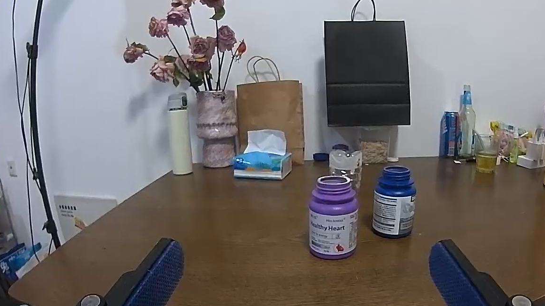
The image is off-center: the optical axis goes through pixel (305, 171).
Determine the vector, in cm, from the camera's origin to the white flask, with components along x right, y forward, z up.
-35.9, 77.8, 6.4
